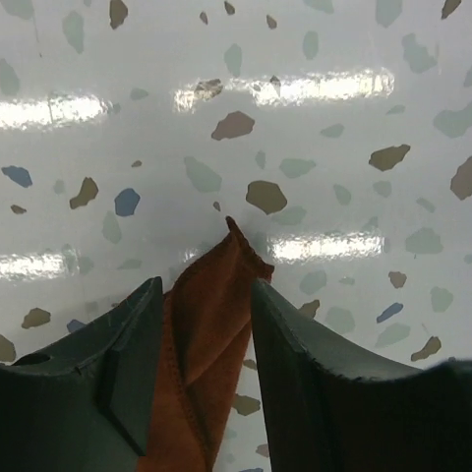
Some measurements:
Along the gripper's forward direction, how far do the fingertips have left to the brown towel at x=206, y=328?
about 1.3 cm
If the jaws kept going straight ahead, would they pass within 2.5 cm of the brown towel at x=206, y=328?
no
